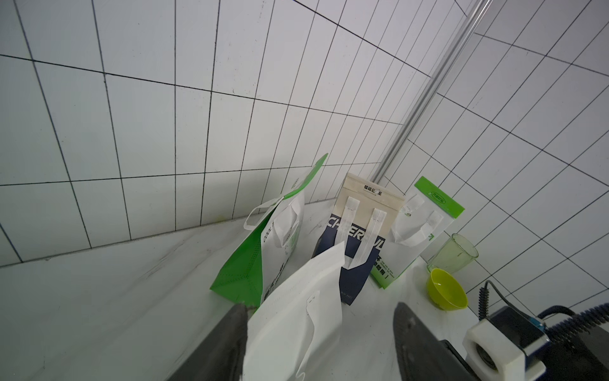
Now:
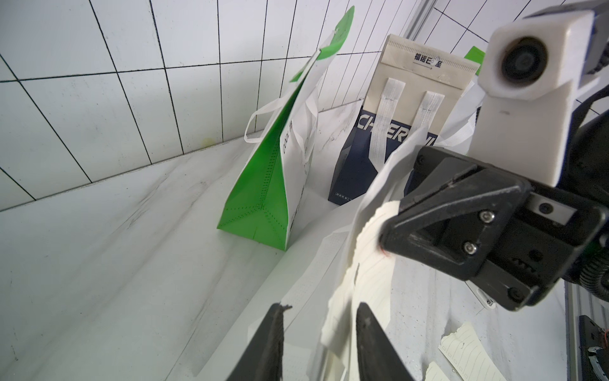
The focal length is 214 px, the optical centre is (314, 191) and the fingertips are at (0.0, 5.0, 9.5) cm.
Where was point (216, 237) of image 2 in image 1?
[207, 296]
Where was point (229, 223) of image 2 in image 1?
[219, 285]
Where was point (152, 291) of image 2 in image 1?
[150, 331]
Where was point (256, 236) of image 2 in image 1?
[238, 299]
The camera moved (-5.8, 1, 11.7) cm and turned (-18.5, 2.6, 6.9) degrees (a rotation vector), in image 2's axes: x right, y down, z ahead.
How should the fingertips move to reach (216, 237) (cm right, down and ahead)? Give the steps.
Match in image 1: (207, 296)
Lens distortion: small
Without the rotation = (207, 296) rotated by (18.5, -2.6, -6.9) degrees = (215, 232)
Shift in y = 232 − 237 = -5 px, too small to triangulate
Depth by eye ≈ 31.1 cm
Right of the camera ≈ -14.4 cm
Down from the camera ≈ 6.3 cm
From the fingertips = (right, down, depth) − fingertips = (-14.4, 6.3, 31.1) − (0.0, 5.0, 9.5) = (-14.4, 1.3, 21.6) cm
Is that point where the fingertips would close? no
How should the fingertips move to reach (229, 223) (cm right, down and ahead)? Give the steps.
Match in image 1: (219, 285)
Lens distortion: small
Without the rotation = (219, 285) rotated by (18.5, -2.6, -6.9) degrees = (223, 222)
Shift in x = 223 − 229 = -6 px, too small to triangulate
Depth by eye ≈ 31.1 cm
Right of the camera ≈ -12.5 cm
Down from the camera ≈ 4.3 cm
From the fingertips = (right, down, depth) − fingertips = (-12.5, 4.3, 31.1) − (0.0, 5.0, 9.5) = (-12.5, -0.7, 21.6) cm
Is that point where the fingertips would close? no
